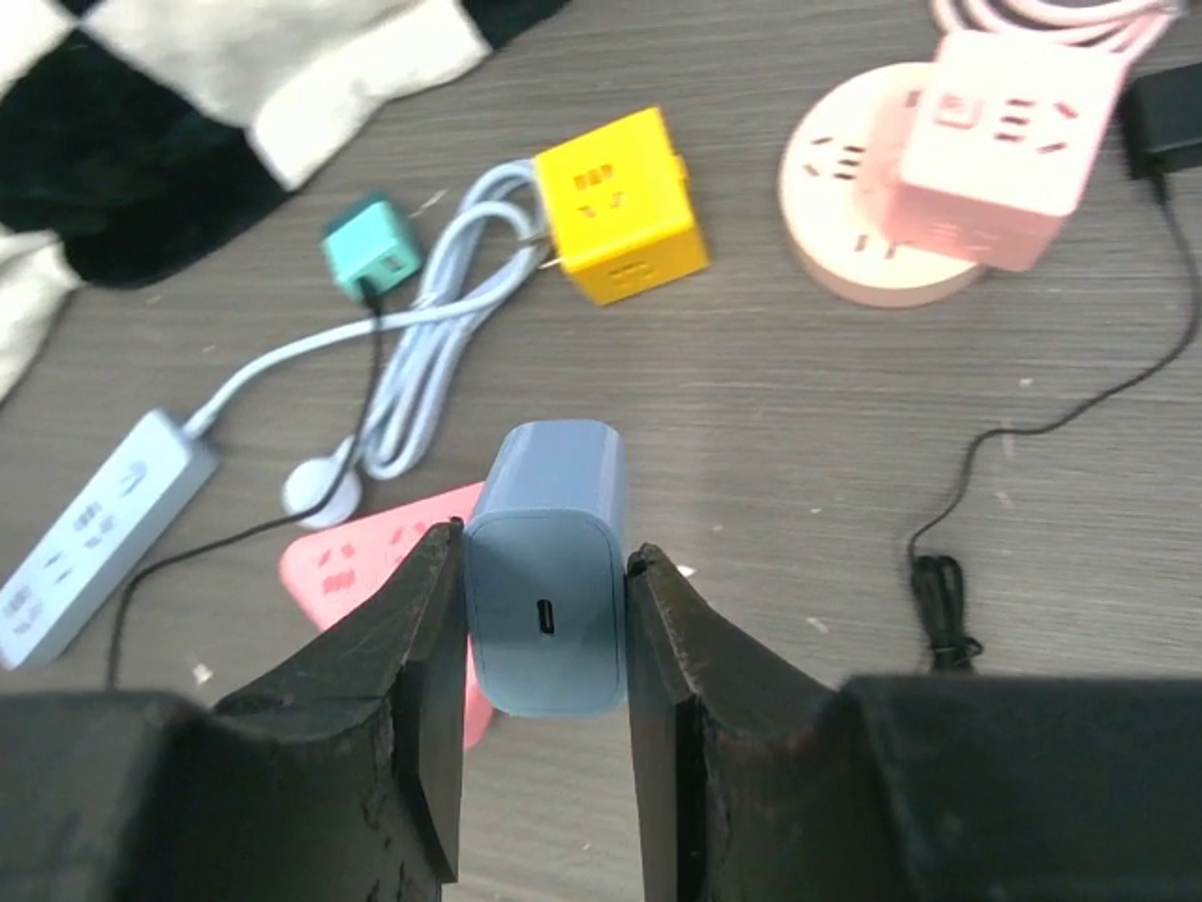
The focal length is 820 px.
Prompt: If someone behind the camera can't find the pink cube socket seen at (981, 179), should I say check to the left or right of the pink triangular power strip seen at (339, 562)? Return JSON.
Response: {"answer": "right"}

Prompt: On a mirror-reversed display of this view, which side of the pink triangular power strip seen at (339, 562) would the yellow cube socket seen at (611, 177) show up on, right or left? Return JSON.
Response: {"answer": "left"}

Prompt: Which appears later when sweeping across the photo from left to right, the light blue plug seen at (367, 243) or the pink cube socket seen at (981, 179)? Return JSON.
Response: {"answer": "the pink cube socket"}

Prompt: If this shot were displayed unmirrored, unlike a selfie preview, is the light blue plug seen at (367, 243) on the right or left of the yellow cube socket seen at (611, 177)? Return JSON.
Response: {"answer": "left"}

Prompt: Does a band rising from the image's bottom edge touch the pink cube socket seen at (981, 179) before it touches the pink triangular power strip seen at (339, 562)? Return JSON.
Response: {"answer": "no"}

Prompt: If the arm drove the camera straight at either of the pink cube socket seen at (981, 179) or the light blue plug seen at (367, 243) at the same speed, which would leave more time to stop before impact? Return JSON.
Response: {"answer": "the light blue plug"}

